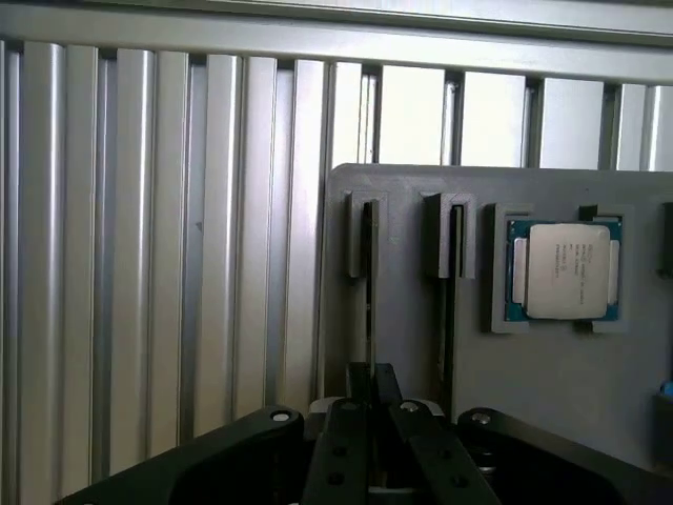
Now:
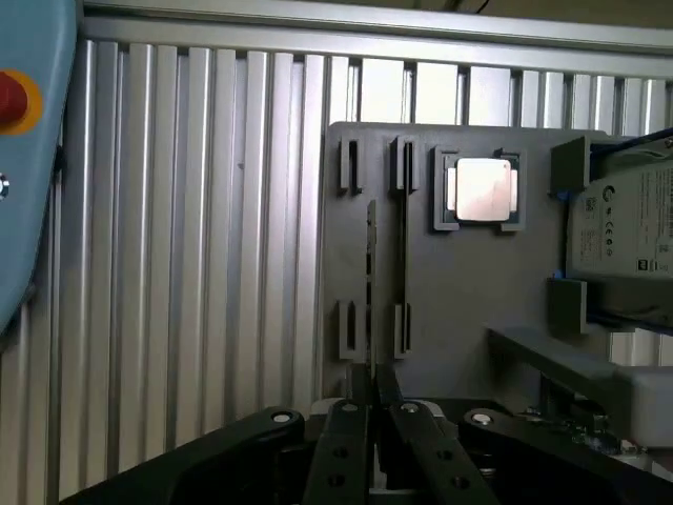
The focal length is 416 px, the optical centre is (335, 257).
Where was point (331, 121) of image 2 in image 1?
[335, 158]
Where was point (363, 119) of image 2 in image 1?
[383, 153]
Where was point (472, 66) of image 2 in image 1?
[547, 77]
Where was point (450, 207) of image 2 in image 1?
[517, 299]
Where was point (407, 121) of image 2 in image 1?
[448, 155]
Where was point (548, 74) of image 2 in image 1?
[659, 88]
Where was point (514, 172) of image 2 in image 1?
[615, 243]
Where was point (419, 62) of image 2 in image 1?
[467, 71]
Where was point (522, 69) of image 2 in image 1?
[620, 82]
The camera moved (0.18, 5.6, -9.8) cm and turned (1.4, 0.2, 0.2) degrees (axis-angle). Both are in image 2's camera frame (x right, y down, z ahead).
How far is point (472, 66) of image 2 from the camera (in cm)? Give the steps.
Match in image 1: (547, 77)
Lens distortion: small
Corrected for the turn = (547, 77) rotated by (-1.4, -0.2, -0.2) degrees = (542, 89)
Shift in x = 542 - 472 = 70 px
Pixels from centre = 542 - 335 = 207 px
Depth = (focal length * move right - pixels from centre * move ahead) / shift = (416 * 0.18 - 207 * (-9.8)) / 70 = (74.88 - (-2028.6)) / 70 = 2103.48 / 70 = 30.0 cm
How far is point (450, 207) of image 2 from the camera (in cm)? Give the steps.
Match in image 1: (517, 299)
Lens distortion: small
Corrected for the turn = (517, 299) rotated by (-1.4, -0.2, -0.2) degrees = (516, 309)
Shift in y = 309 - 207 = 102 px
Pixels from centre = 309 - 257 = 52 px
Depth = (focal length * move down - pixels from centre * move ahead) / shift = (416 * 5.6 - 52 * (-9.8)) / 102 = (2329.6 - (-509.6)) / 102 = 2839.2 / 102 = 27.8 cm
